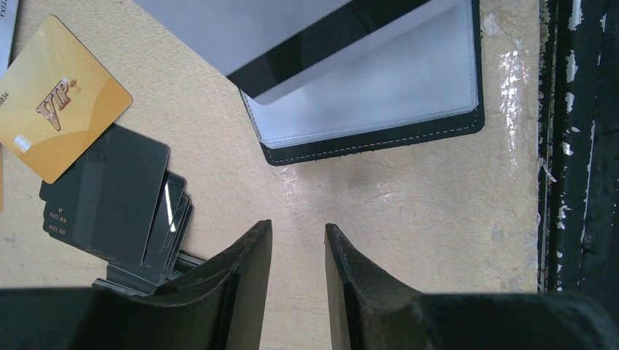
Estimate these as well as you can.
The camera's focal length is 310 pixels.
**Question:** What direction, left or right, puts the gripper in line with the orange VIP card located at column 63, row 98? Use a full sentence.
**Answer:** Compared with the jaws, the orange VIP card located at column 63, row 98 is off to the left.

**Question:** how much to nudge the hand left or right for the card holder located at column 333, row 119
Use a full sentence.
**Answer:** In the left-right direction, the card holder located at column 333, row 119 is displaced from the claw by 0.017 m right.

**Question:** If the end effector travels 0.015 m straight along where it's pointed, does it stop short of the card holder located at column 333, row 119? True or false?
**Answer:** True.

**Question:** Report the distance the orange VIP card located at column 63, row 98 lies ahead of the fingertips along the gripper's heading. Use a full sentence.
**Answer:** The fingertips would draw even with the orange VIP card located at column 63, row 98 after a forward move of 0.066 m.

